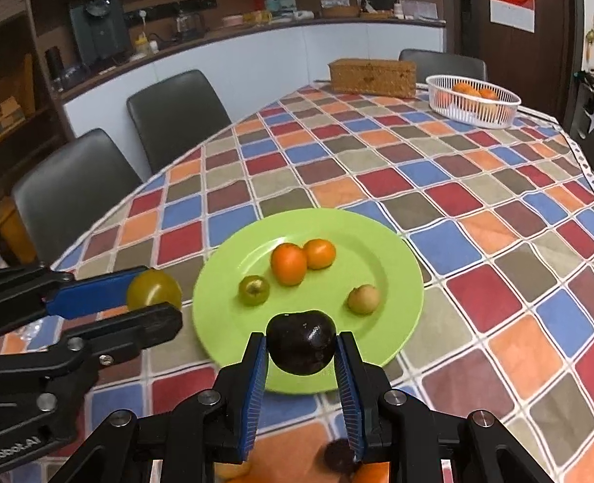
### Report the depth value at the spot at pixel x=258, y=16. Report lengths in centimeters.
164.5 centimeters.

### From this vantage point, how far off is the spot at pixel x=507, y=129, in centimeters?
57.3 centimeters.

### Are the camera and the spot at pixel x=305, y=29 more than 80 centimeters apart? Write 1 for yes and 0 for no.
1

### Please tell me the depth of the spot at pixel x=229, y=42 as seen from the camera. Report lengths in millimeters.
1187 millimeters.

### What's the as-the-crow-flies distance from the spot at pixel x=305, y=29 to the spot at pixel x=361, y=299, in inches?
79.1 inches.

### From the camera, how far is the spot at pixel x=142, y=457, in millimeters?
58 millimeters.

